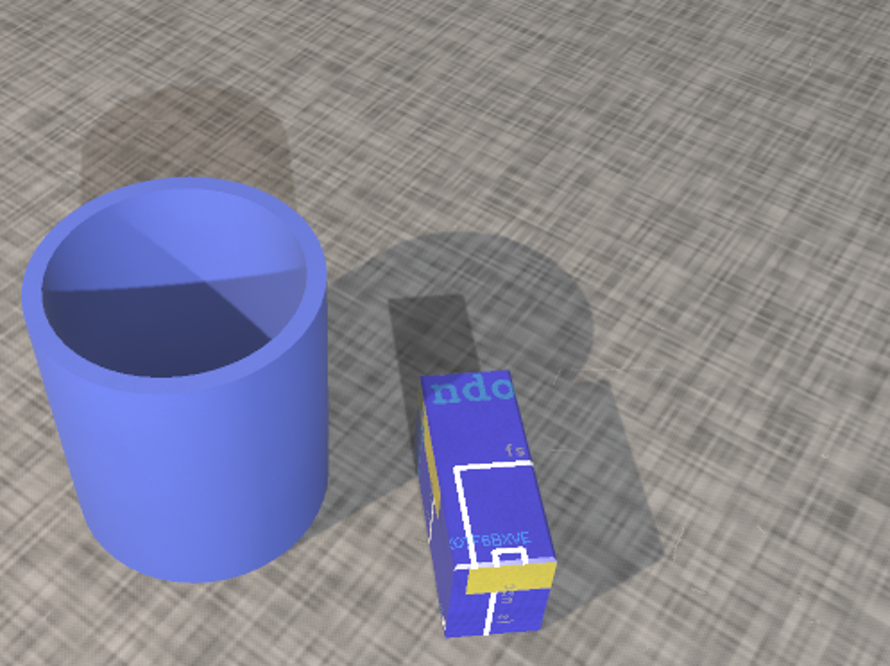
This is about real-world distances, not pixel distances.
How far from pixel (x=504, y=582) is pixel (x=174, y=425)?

8.4cm.

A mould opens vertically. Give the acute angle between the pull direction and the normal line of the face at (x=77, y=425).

90°.

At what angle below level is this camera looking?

48°.

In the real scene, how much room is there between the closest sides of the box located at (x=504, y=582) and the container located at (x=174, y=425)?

2.4cm.

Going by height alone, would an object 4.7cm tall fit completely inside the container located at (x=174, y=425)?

Yes.

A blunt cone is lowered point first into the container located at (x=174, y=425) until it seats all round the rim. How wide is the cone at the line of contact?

5.9cm.

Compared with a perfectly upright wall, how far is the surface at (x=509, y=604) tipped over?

0°.

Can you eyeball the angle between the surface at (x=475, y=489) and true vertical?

90°.

